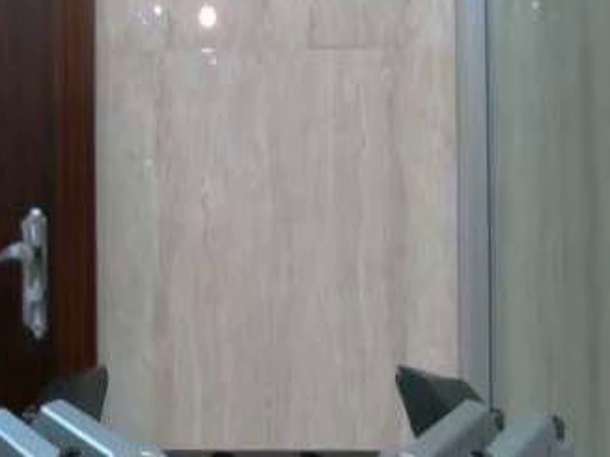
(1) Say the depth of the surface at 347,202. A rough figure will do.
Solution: approximately 0.84 m
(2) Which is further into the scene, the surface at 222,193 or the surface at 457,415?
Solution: the surface at 222,193
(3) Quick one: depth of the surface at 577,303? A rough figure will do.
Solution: approximately 0.67 m
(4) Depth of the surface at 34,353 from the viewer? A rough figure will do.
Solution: approximately 0.88 m
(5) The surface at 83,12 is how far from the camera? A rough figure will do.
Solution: approximately 0.77 m
